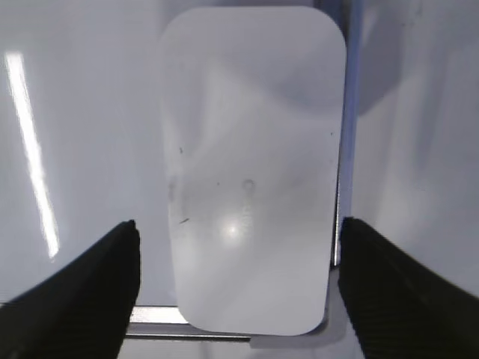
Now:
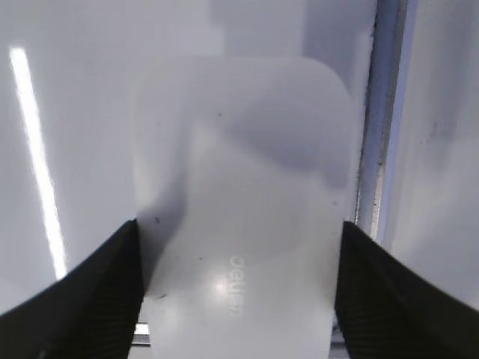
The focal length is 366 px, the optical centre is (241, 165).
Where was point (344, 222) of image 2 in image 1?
on the gripper
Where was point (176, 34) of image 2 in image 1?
out of view
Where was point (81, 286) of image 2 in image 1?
on the gripper
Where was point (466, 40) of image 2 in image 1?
out of view
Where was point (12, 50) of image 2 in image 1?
out of view
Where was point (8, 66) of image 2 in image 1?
out of view
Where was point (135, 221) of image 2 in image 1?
on the gripper
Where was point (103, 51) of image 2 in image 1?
out of view
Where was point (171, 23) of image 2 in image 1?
out of view
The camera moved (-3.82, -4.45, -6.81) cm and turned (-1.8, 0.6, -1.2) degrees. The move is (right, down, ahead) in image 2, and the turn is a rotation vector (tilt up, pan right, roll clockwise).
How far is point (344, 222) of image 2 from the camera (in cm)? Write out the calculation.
Same point in image 1: it moves with the camera, so can't triangulate
Depth by eye ≈ 11.3 cm
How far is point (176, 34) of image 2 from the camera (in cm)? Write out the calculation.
Same point in image 1: out of view, so can't triangulate
Depth by eye ≈ 20.2 cm
